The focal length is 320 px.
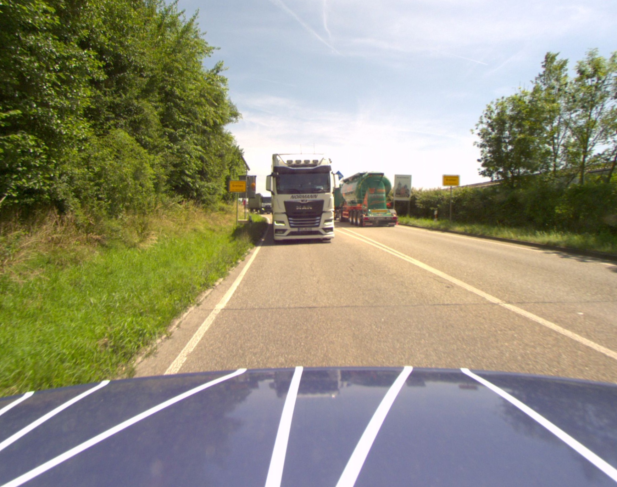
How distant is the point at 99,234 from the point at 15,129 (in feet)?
9.37

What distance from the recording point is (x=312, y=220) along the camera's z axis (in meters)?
13.9

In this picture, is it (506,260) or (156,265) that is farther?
(506,260)

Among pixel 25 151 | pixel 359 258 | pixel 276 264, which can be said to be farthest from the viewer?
pixel 359 258

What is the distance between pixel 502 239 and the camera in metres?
13.0

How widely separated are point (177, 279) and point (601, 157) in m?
17.7

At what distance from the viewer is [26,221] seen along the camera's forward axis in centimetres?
658

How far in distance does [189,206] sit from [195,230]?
9.62ft

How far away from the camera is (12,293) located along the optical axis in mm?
4744

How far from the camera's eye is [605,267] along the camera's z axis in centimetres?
828

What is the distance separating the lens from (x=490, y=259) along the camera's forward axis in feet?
31.3

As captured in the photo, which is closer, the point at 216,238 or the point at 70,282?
the point at 70,282

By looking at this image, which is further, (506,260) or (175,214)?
(175,214)

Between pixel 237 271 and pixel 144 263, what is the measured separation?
240 cm

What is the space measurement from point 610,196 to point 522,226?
4.51 m

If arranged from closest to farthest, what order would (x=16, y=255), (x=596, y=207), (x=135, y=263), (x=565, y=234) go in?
(x=16, y=255)
(x=135, y=263)
(x=596, y=207)
(x=565, y=234)

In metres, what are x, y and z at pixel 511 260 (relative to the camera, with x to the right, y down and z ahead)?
(5.75, 0.43, 9.45)

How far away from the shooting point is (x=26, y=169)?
559 centimetres

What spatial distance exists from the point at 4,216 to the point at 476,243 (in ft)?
47.9

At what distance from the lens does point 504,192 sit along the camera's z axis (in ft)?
60.0

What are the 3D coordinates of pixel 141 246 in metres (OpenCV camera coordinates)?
(-4.69, 0.05, 8.95)

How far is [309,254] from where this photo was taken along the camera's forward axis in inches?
446

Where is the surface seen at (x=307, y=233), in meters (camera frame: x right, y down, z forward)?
(-0.06, -0.44, 12.58)
